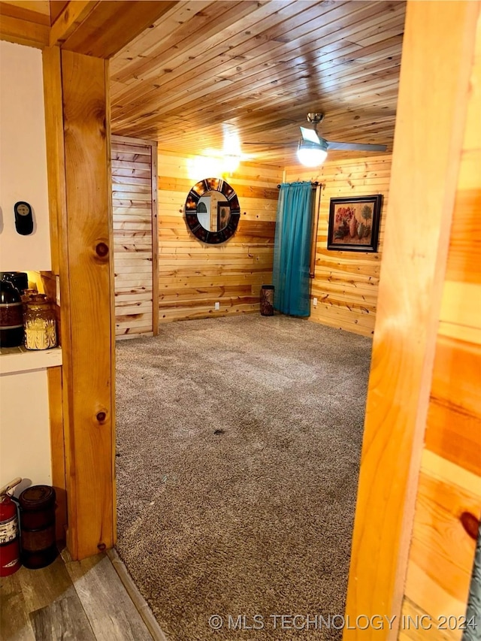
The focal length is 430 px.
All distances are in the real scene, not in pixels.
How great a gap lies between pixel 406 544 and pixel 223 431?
8.02 ft

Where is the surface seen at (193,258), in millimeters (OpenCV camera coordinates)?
(-683, -896, 6188)

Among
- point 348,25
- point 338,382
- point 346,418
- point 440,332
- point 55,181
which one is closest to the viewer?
point 440,332

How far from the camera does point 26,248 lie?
1649 millimetres

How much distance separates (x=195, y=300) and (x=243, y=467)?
4009 millimetres

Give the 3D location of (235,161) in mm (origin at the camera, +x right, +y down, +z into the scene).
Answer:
(-71, -2302, 6180)

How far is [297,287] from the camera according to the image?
6531 millimetres

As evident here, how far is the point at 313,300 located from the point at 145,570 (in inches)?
207

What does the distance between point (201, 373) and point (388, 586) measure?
11.6 ft

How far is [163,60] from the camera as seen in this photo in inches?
102

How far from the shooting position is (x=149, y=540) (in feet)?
6.44

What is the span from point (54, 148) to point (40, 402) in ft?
3.32

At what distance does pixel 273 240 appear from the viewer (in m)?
7.07

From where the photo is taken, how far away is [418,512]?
62cm

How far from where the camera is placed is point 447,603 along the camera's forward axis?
0.60m

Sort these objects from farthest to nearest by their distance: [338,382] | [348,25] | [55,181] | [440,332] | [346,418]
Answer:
[338,382], [346,418], [348,25], [55,181], [440,332]

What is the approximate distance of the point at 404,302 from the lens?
1.95ft

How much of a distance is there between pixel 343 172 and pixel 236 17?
4.16 meters

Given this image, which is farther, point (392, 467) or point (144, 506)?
point (144, 506)

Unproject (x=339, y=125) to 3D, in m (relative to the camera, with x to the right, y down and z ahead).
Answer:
(0.92, -1.82, 3.98)

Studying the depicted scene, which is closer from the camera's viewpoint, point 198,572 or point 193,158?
point 198,572

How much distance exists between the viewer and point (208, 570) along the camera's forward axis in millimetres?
1795

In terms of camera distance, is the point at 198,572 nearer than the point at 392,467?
No
